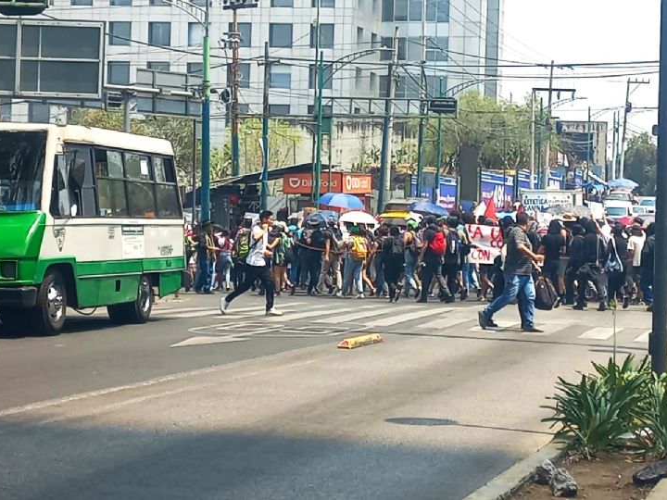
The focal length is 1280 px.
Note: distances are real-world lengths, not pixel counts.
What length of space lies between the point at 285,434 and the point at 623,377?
2.50 meters

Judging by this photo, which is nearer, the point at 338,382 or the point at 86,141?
the point at 338,382

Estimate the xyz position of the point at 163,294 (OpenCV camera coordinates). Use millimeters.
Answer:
(-2692, 711, 20257)

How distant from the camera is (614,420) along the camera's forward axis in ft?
27.8

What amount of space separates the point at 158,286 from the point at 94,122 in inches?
2273

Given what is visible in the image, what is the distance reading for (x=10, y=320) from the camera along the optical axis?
1827 centimetres

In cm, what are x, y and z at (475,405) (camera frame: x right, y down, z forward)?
(126, 138, 1132)

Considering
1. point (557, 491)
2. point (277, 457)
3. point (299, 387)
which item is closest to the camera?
point (557, 491)

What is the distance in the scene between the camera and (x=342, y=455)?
8.74 meters

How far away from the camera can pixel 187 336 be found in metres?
17.2

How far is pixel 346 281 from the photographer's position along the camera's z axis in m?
28.8

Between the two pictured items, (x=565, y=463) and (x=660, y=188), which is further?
(x=660, y=188)

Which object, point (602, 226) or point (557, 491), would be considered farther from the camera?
point (602, 226)

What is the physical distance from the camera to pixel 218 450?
28.9ft

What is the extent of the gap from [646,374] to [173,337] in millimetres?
8979

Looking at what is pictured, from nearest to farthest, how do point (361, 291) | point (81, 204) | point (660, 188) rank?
1. point (660, 188)
2. point (81, 204)
3. point (361, 291)

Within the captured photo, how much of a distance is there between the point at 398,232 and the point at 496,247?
225cm

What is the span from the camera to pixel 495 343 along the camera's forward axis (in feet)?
56.6

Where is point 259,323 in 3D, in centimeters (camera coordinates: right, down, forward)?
(-113, 113, 1965)

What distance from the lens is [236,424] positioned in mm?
9905

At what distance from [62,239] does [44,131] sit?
145 cm

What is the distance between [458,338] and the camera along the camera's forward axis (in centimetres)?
1777

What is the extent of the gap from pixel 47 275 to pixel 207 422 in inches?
284
